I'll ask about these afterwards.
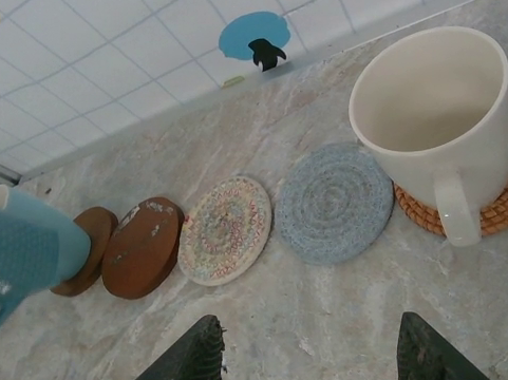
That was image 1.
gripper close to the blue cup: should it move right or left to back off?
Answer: Right
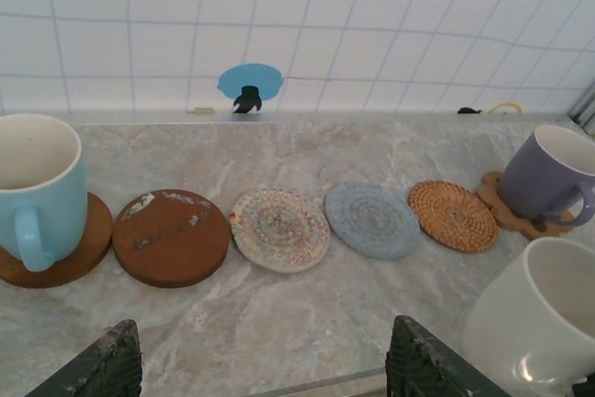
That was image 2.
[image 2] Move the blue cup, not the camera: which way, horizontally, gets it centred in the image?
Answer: Right
